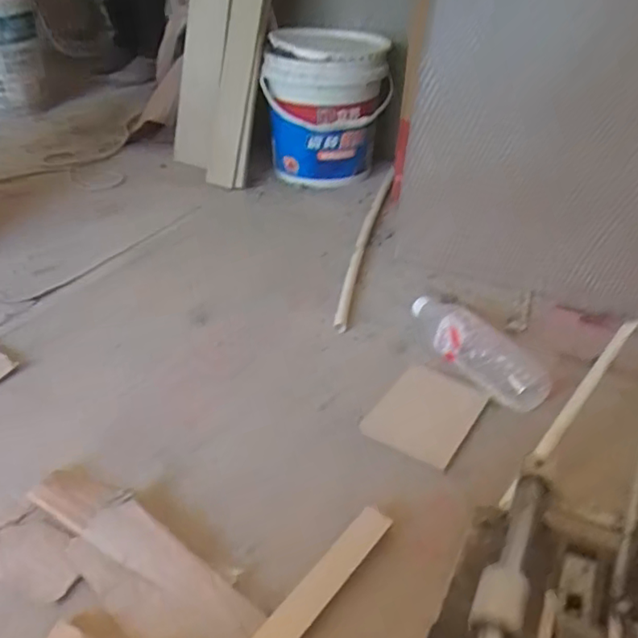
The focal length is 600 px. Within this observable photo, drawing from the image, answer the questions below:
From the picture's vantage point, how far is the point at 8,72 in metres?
1.32

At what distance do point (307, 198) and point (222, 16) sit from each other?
43.1 cm

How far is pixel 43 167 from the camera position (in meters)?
1.31

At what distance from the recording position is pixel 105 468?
650mm

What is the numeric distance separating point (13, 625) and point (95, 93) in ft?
5.37

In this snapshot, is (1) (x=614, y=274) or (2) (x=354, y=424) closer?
(2) (x=354, y=424)

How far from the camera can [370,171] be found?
52.88 inches

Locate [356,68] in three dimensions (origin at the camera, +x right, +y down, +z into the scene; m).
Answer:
(0.072, -0.483, 1.167)

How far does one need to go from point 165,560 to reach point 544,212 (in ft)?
2.38

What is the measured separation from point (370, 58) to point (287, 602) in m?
1.00

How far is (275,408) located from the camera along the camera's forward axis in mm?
739

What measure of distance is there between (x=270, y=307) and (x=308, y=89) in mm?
505

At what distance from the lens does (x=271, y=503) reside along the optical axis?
625mm

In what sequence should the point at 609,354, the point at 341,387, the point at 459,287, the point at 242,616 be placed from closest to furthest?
1. the point at 242,616
2. the point at 609,354
3. the point at 341,387
4. the point at 459,287

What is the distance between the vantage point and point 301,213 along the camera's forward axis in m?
1.23

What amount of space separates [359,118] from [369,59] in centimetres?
11.7

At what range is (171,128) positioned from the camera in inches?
58.73

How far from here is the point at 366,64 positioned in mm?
1167

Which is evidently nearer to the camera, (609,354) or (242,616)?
(242,616)

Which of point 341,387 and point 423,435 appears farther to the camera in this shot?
point 341,387

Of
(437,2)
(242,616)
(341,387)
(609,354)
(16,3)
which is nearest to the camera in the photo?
(242,616)

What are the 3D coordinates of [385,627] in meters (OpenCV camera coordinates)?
(0.056, 0.258, 0.506)

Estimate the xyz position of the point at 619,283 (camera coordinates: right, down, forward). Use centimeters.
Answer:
(44.6, -5.3, 89.7)
